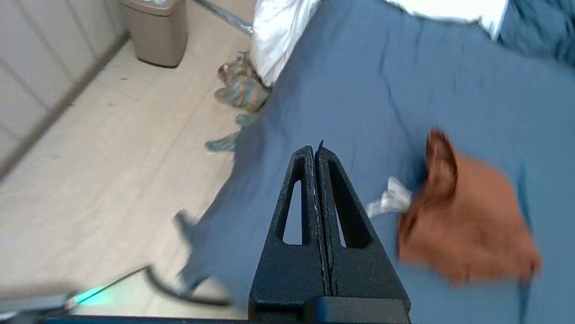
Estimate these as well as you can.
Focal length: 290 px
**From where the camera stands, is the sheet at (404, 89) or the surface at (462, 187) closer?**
I'd say the surface at (462, 187).

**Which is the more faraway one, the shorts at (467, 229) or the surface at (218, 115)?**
The more distant is the surface at (218, 115).

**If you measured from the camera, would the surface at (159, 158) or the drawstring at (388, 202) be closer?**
Looks like the drawstring at (388, 202).

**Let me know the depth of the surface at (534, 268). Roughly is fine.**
Roughly 53 cm.

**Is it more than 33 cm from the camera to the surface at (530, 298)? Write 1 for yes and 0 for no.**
1

